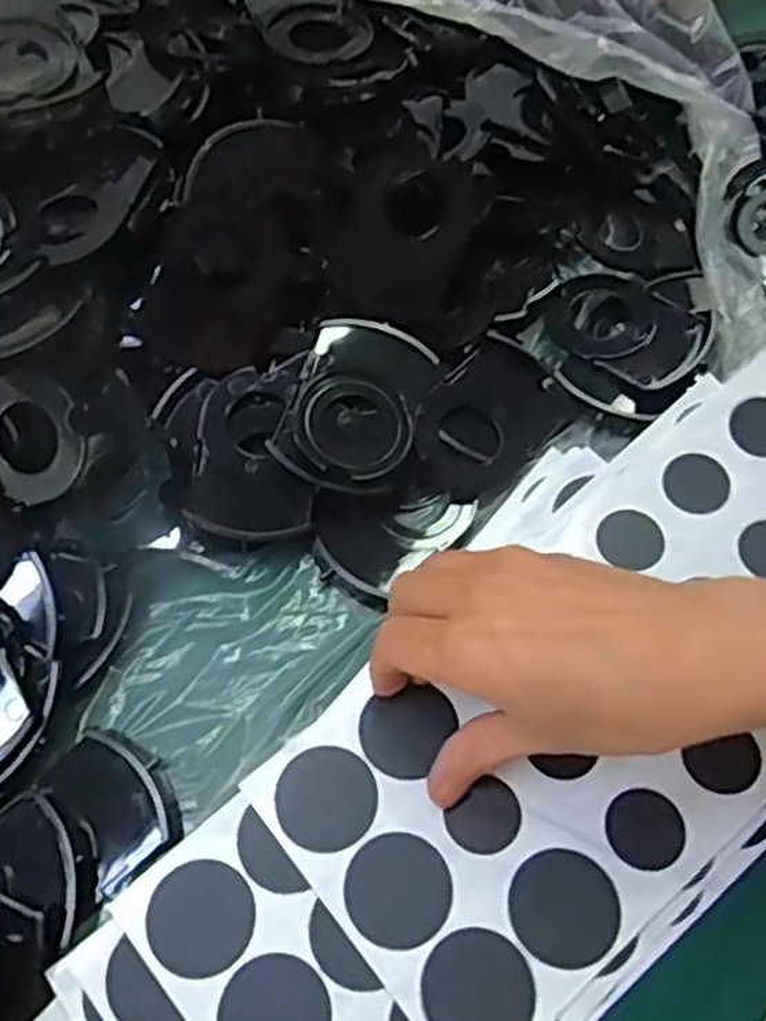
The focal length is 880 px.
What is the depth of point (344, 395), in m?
0.393
